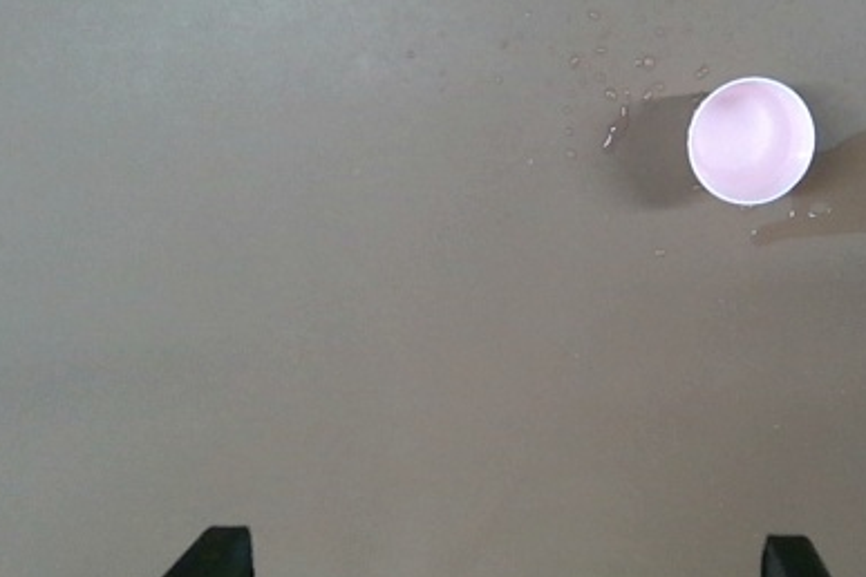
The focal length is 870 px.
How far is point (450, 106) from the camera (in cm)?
61.0
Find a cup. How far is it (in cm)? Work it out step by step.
Location: (750, 142)
Endpoints: (688, 142), (815, 142)
Apparent span = 815 - 688 = 127 px
Real span: about 8.2 cm
Distance from the camera = focal length * real span / apparent span = 870 * 8.2 / 127 = 56.2 cm
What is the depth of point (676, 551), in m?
0.681
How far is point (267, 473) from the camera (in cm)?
67.9
